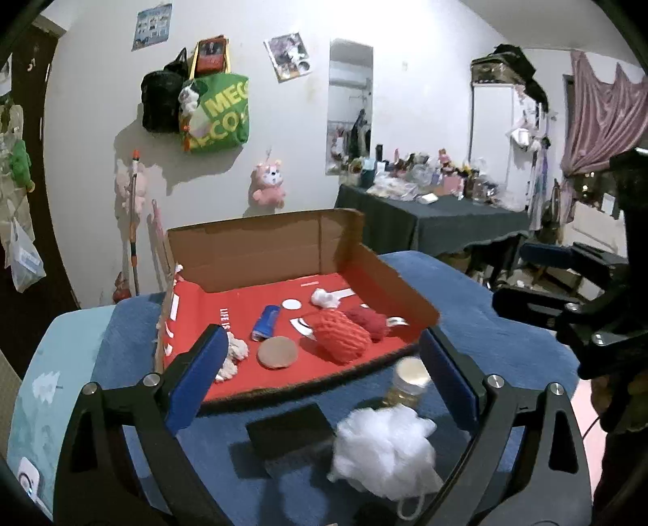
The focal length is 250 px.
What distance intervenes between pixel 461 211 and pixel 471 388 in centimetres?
119.0

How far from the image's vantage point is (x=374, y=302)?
0.423 m

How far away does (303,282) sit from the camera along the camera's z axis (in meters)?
0.485

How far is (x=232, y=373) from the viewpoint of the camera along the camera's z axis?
0.271m

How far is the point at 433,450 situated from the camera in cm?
17.0

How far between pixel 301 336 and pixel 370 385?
4.94 inches

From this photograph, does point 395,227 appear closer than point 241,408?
No

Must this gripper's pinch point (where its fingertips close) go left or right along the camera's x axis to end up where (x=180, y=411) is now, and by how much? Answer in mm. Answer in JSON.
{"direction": "left", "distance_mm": 46}

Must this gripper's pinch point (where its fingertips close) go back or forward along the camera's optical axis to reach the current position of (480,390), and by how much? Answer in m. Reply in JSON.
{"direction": "back", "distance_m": 0.070}

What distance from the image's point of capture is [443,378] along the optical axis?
8.1 centimetres

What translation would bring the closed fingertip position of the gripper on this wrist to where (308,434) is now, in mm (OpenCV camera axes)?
(-11, 107, 34)

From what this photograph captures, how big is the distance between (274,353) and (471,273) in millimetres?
1638

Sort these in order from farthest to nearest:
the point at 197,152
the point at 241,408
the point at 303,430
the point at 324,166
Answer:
the point at 324,166 > the point at 197,152 > the point at 241,408 > the point at 303,430

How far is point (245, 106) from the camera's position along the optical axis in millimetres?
963

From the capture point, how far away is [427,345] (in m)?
0.100

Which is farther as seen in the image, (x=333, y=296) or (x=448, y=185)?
(x=448, y=185)

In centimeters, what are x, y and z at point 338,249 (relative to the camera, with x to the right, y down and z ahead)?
(3.3, -1.7, 50.3)

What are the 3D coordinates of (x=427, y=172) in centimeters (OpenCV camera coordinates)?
(60.8, -49.1, 129.0)

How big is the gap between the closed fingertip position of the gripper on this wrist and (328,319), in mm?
185

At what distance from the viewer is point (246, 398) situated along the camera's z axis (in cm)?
23.1

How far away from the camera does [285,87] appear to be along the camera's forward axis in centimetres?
107.5

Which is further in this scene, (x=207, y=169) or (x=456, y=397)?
(x=207, y=169)

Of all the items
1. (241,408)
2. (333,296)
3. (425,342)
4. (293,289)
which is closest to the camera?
(425,342)

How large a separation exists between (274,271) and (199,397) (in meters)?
0.399

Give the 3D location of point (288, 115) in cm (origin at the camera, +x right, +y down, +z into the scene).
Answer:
(-17.7, -75.1, 115.1)

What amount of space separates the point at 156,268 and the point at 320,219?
47.20 inches

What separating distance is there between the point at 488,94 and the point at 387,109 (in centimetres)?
98.9
